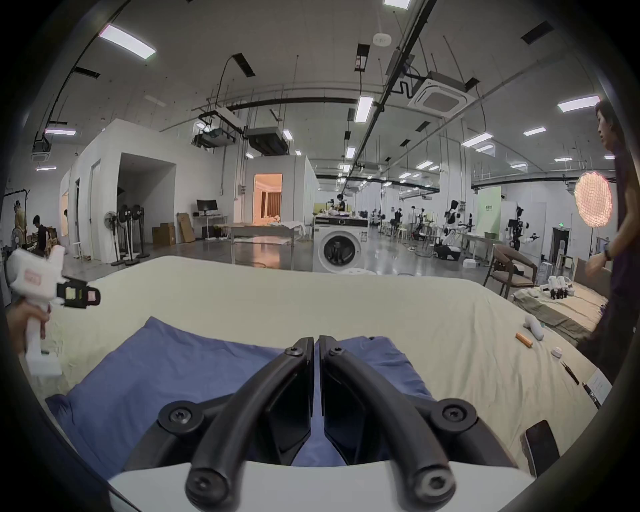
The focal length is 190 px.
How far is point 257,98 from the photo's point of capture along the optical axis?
16.070 ft

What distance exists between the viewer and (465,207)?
5.58 m

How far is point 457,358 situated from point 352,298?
0.41 m

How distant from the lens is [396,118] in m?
6.03

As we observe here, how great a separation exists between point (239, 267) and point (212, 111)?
528.9 centimetres

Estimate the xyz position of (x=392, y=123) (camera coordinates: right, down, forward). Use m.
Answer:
(3.137, -5.762, 6.512)

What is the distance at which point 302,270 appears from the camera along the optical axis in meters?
2.88

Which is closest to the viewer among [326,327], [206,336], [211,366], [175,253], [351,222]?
[211,366]

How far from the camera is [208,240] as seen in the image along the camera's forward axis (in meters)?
5.22

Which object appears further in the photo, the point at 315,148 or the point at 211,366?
the point at 315,148

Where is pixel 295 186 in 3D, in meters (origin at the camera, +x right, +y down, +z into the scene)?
(-0.932, -2.564, 6.639)

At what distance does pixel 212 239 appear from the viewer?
17.355ft

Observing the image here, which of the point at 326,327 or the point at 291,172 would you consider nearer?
the point at 326,327

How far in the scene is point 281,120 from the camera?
6705 millimetres

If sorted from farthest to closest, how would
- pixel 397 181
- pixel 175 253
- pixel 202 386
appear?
pixel 397 181, pixel 175 253, pixel 202 386

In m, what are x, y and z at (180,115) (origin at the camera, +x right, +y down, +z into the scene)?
(-5.728, -5.768, 4.857)

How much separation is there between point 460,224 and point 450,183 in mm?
2694

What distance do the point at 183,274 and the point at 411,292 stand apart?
1.04 m

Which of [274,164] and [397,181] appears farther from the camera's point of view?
[397,181]

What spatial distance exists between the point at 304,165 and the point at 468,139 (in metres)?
5.62

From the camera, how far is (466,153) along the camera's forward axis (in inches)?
201.45

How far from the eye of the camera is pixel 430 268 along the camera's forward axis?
3344 millimetres

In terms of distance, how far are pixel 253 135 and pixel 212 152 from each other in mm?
2027
